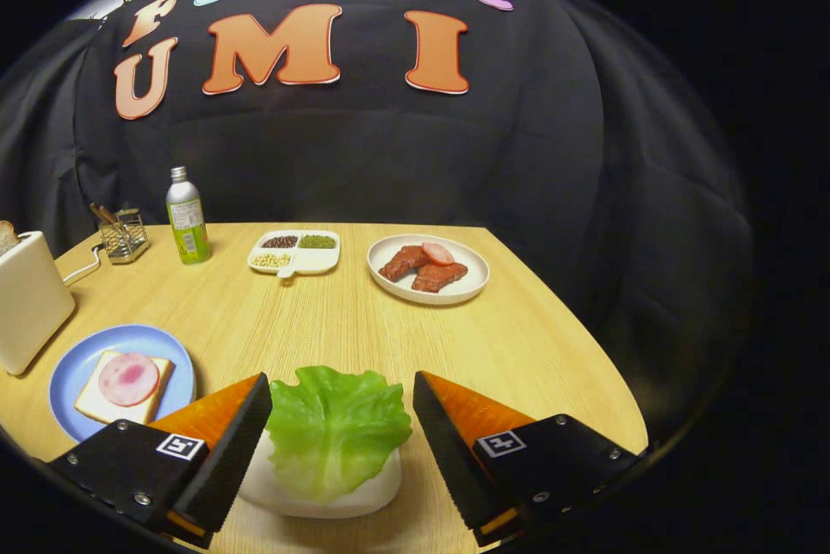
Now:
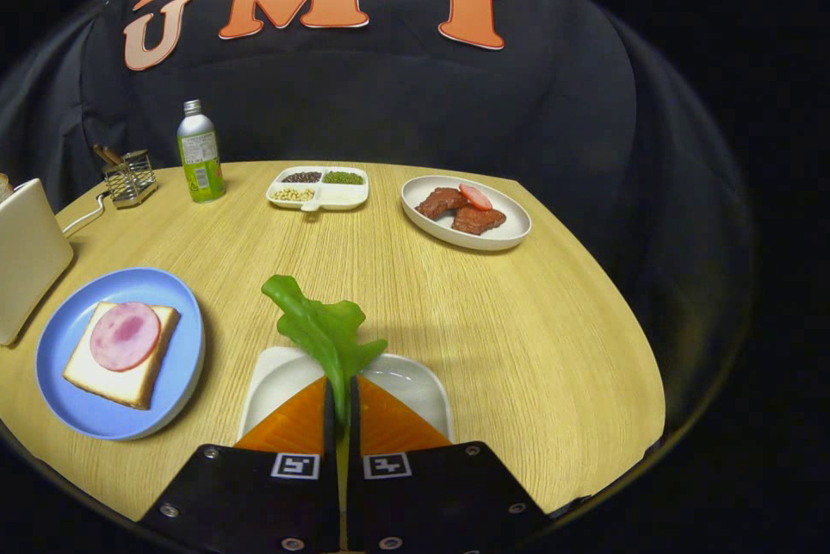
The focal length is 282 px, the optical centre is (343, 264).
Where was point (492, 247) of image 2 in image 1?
[450, 301]
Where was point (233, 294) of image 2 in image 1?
[219, 349]
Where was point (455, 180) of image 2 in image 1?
[420, 237]
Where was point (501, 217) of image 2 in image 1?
[462, 270]
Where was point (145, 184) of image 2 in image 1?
[137, 243]
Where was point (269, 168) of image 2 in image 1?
[250, 231]
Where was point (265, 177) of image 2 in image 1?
[247, 240]
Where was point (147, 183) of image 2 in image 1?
[140, 242]
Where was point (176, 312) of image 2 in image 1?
[171, 362]
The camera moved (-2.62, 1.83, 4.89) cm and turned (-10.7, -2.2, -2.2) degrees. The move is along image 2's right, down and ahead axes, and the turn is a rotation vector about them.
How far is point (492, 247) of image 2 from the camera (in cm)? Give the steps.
In image 1: (450, 301)
Lens distortion: too large to triangulate
Estimated depth: about 31.8 cm
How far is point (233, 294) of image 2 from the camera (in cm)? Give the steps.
In image 1: (219, 349)
Lens distortion: too large to triangulate
Estimated depth: about 26.5 cm
